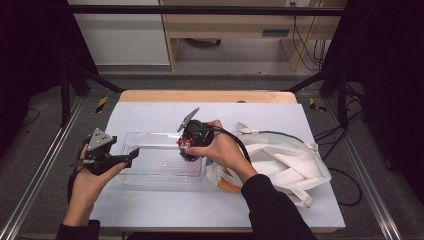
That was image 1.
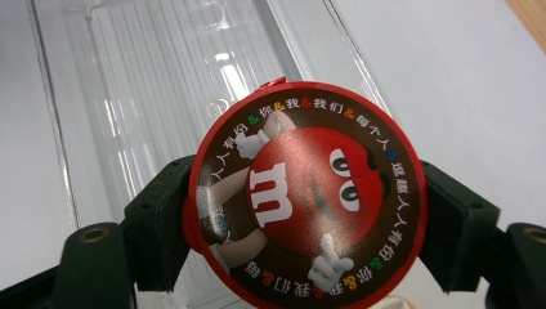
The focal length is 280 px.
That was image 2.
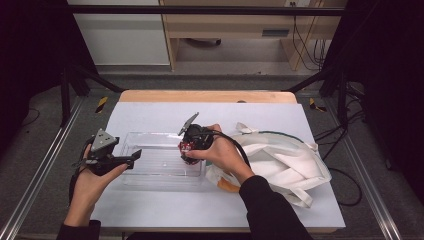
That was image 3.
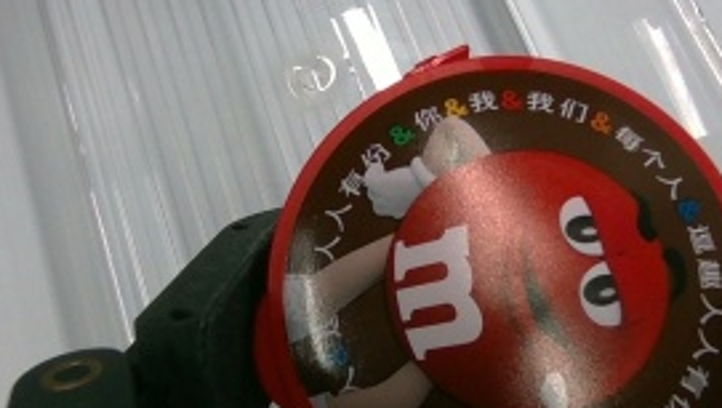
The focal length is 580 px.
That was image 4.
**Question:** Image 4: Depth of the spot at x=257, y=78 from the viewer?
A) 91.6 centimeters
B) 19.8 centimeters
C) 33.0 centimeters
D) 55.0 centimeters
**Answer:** B

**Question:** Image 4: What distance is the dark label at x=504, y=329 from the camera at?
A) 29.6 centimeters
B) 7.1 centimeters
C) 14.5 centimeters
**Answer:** B

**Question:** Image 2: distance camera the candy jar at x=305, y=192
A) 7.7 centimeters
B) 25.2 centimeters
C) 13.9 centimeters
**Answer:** A

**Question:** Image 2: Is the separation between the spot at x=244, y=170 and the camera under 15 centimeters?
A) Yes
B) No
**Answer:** A

